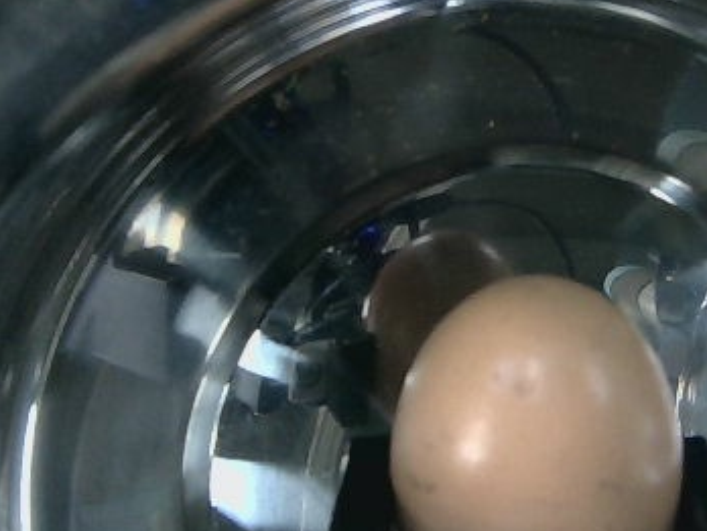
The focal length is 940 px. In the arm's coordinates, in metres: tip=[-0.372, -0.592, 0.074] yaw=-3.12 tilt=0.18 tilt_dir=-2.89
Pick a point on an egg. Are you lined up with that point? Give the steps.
Egg: pixel (535, 456)
Where the gripper would land: (527, 493)
Error right in the image: about -0.008 m
Error up in the image: about 0.020 m
Image right, in the arm's axes = (cos(yaw), sin(yaw)) = (cos(-3.12), sin(-3.12)) = (-1.000, -0.022)
Image up, in the arm's axes = (-sin(yaw), cos(yaw)) = (0.022, -1.000)
Move = error right * image right + error up * image up = -0.008 * (-1.000, -0.022) + 0.020 * (0.022, -1.000) = (0.008, -0.020) m
Target = tip + move = (-0.372, -0.592) + (0.008, -0.020) = (-0.364, -0.612) m
Length of the move = sqrt(0.008^2 + (-0.020)^2) = 0.022 m
Lined up (within 0.02 m)? 0.022 >= 0.02, so no
